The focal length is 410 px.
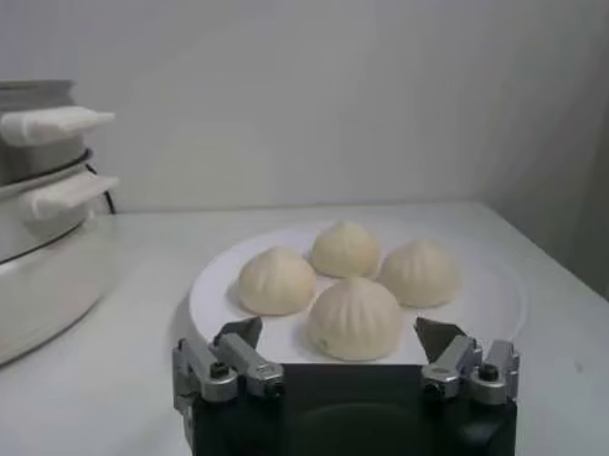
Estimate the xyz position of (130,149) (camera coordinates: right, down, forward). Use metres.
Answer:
(-0.275, -0.125, 0.663)

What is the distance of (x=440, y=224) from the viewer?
589mm

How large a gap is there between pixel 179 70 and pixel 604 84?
2.105 ft

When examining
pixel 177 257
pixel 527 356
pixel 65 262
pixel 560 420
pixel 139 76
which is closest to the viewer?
pixel 560 420

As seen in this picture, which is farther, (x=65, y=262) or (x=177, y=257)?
(x=177, y=257)

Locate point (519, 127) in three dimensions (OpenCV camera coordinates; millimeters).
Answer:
(337, -158, 630)

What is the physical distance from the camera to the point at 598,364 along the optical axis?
30.1cm

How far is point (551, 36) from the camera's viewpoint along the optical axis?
580 millimetres

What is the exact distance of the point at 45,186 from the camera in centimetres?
33.8

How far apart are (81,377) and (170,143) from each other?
0.418 meters

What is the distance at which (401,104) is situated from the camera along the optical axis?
62.2 cm

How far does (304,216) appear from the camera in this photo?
64.7 cm

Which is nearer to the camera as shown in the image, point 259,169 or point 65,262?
point 65,262

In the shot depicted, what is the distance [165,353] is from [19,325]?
11.7cm

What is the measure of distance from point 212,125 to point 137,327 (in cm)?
36.2

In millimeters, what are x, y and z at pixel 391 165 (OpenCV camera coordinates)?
(140, -100, 659)

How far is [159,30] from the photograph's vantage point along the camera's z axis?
603 millimetres

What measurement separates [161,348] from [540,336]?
0.321 m

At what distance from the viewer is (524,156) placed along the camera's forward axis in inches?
25.48

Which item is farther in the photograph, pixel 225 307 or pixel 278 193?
pixel 278 193

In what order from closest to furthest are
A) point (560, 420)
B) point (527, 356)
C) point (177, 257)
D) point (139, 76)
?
point (560, 420)
point (527, 356)
point (177, 257)
point (139, 76)

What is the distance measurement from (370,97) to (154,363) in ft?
1.554

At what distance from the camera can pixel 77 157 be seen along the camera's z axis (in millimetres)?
381
